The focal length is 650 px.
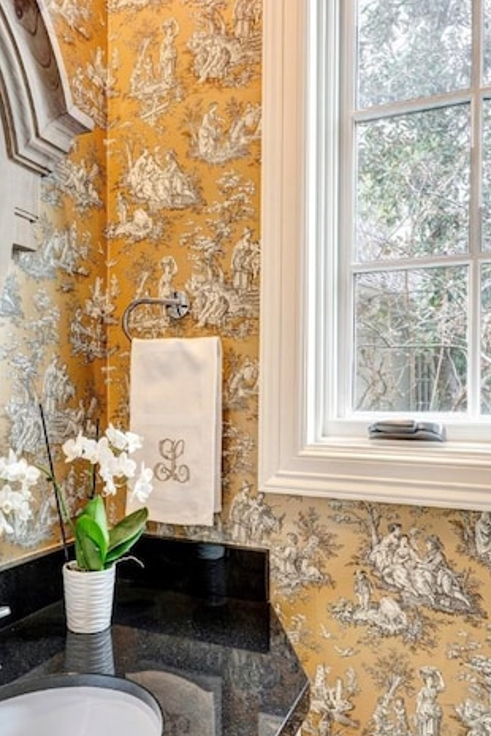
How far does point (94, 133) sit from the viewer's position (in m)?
1.42

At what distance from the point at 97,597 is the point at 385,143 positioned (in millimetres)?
1029

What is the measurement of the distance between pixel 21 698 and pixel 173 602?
0.42 metres

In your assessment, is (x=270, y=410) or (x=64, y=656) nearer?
(x=64, y=656)

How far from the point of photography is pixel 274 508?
50.9 inches

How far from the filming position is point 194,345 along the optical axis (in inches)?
52.5

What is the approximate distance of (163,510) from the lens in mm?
1322

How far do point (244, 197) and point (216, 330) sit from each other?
0.27 metres

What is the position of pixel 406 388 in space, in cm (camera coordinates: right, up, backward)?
(30, -4, -131)

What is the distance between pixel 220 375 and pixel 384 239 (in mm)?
422

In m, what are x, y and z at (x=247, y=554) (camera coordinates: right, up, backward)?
(0.00, -0.38, -1.30)

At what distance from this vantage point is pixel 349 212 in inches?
54.0

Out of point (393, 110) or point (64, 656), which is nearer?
point (64, 656)

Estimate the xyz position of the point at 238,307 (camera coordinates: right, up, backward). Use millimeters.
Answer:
(-21, 118, -1331)

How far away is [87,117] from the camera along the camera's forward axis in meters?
1.28

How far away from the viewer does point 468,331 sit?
4.18 ft

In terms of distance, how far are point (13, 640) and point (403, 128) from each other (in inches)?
47.2

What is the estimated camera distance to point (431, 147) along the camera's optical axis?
4.35 ft

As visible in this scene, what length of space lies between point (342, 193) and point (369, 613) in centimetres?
82

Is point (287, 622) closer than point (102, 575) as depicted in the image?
No

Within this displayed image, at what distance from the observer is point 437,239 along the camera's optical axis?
51.3 inches
